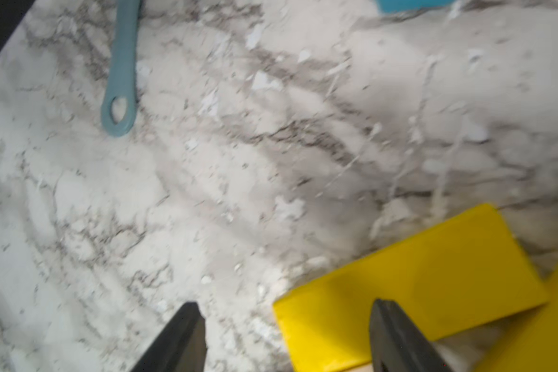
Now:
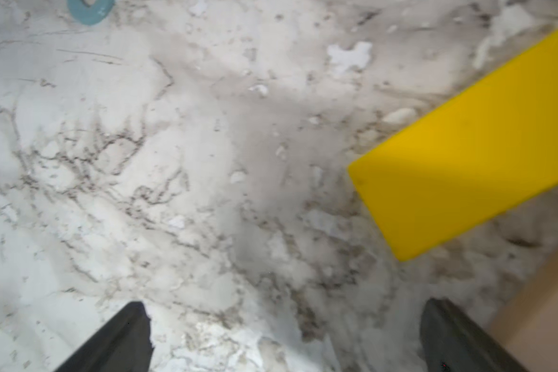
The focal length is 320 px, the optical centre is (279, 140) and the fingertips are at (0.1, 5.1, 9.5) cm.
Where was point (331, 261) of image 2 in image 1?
[265, 361]
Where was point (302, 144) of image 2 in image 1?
[253, 266]
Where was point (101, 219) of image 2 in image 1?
[109, 289]
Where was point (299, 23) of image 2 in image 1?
[258, 174]
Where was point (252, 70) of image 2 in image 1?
[223, 200]
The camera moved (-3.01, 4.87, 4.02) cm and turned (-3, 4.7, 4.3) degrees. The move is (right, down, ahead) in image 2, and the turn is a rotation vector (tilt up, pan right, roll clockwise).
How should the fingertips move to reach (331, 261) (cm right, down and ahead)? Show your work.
Same point in image 1: (265, 361)
Lens distortion: small, but non-square pixels can throw off triangulation
Estimated depth ≈ 11.2 cm
Right of the camera ≈ 1.8 cm
Down from the camera ≈ 3.9 cm
Offset = (right, down, depth) - fingertips = (1.8, 3.9, 11.2) - (0.1, 5.1, 9.5) = (1.7, -1.2, 1.7) cm
Between the fingers? no
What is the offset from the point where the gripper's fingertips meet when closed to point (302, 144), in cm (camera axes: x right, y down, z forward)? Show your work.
Same point in image 1: (253, 266)
Lens distortion: small, but non-square pixels can throw off triangulation
Estimated depth ≈ 11.7 cm
Right of the camera = (x - centre x) × depth / focal length = (302 - 279) × 11.7 / 320 = 0.8 cm
Down from the camera = (y - centre y) × depth / focal length = (144 - 140) × 11.7 / 320 = 0.1 cm
Offset = (right, down, depth) - fingertips = (0.8, 0.1, 11.7) - (0.1, 5.1, 9.5) = (0.7, -5.0, 2.2) cm
Between the fingers? no
